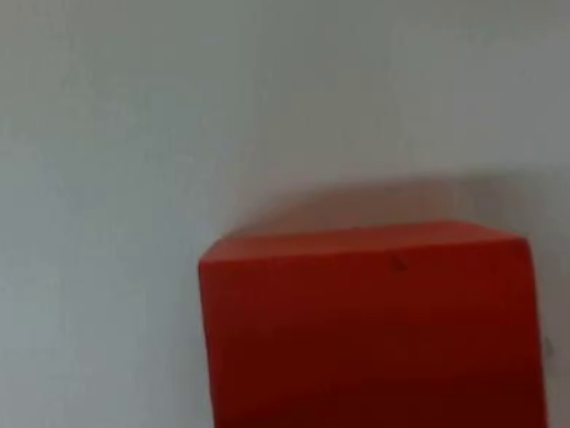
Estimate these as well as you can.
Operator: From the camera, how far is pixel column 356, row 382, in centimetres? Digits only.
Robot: 12.2
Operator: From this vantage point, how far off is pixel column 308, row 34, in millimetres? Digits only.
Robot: 177
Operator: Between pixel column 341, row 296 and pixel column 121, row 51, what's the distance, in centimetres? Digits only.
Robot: 7.9
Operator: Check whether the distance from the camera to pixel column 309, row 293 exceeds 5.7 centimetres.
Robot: yes
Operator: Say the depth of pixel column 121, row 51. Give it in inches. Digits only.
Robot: 6.9
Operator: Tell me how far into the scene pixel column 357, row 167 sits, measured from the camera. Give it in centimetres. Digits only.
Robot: 17.8
